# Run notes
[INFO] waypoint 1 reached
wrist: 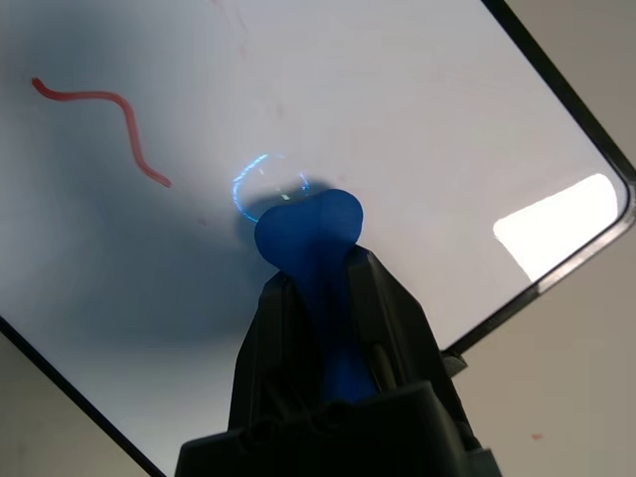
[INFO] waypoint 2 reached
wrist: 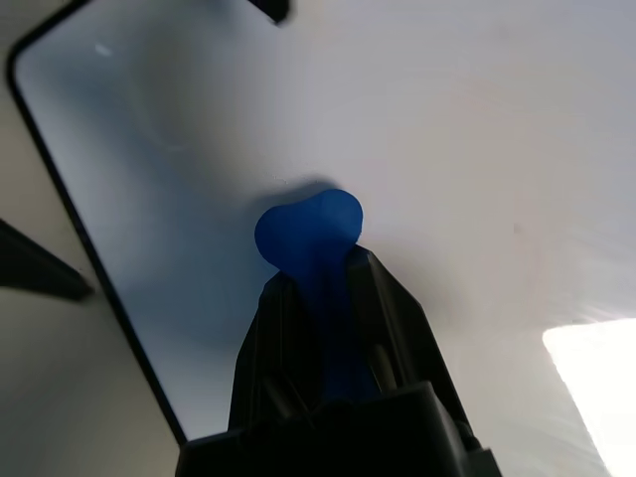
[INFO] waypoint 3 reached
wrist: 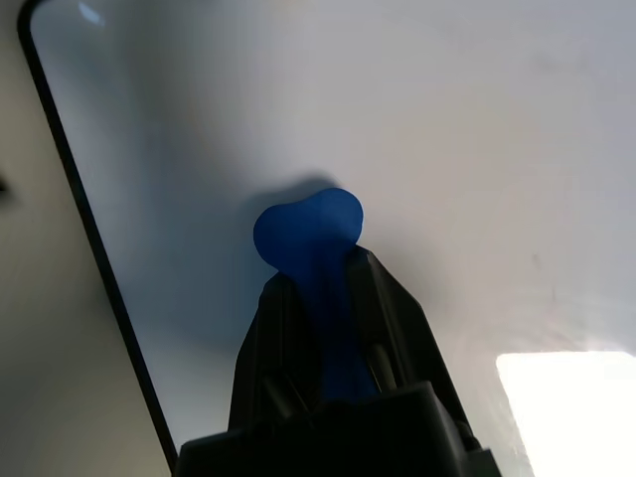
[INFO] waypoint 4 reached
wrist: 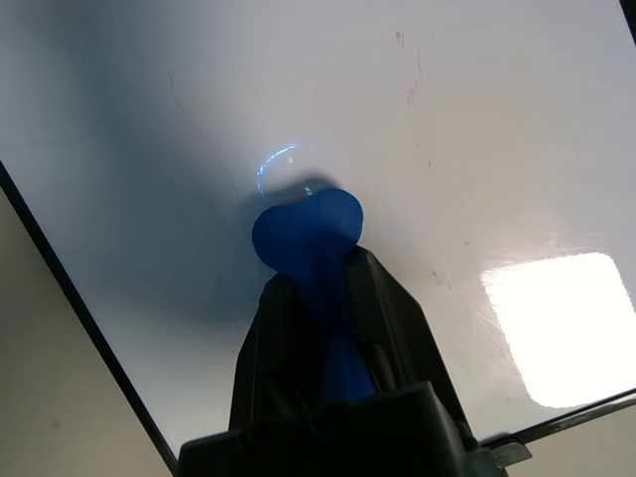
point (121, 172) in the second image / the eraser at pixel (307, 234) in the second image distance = 0.094 m.
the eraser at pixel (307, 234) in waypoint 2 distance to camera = 0.126 m.
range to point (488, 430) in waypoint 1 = 0.175 m.
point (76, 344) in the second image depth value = 0.181 m.
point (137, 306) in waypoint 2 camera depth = 0.177 m.
